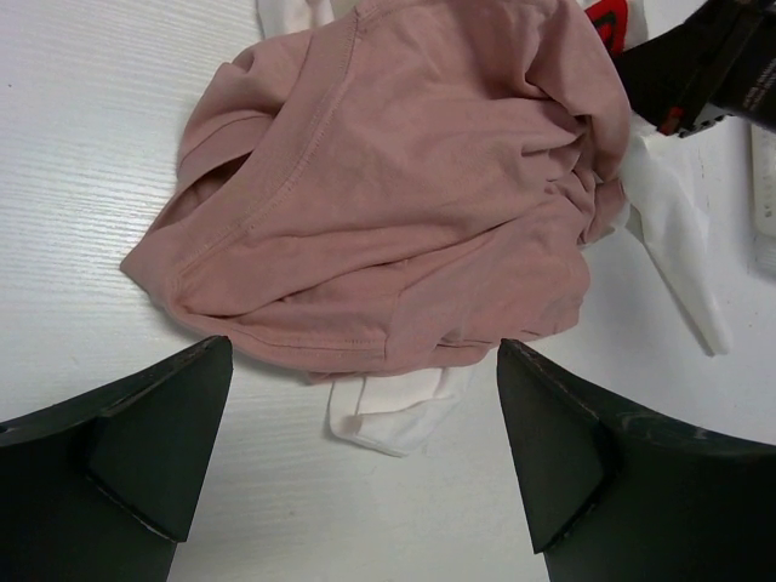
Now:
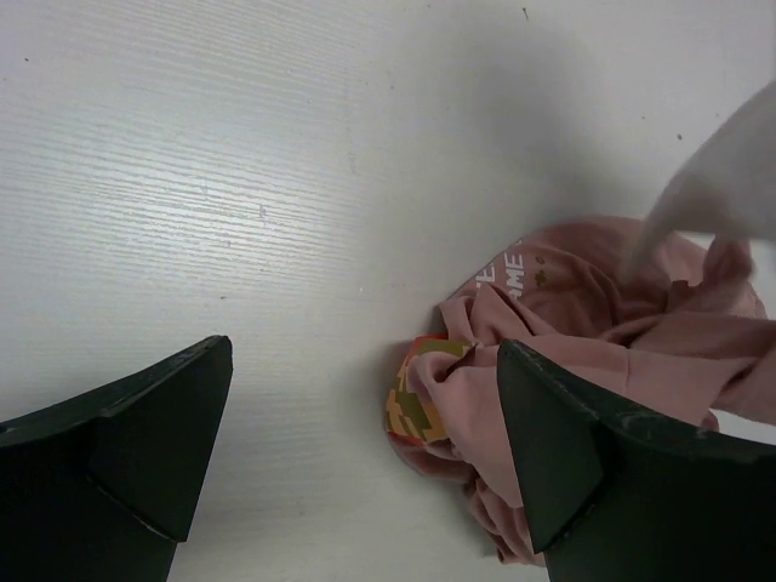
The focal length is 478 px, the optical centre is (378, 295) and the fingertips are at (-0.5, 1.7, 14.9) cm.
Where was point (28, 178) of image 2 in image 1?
[13, 197]
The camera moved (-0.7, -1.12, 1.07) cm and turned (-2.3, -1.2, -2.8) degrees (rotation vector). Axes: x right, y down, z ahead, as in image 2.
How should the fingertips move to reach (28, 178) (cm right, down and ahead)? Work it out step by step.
Same point in image 1: (13, 197)
Lens distortion: small, but the point shifts too little to triangulate reliably
Estimated depth: about 21.4 cm
Right of the camera: about -15.9 cm
Down from the camera: about -5.3 cm
Offset = (right, down, depth) - fingertips = (-15.9, -5.3, 21.4) - (-0.5, 1.7, 14.9) = (-15.4, -7.0, 6.5) cm
If I closed now, would that point be between the fingertips? no
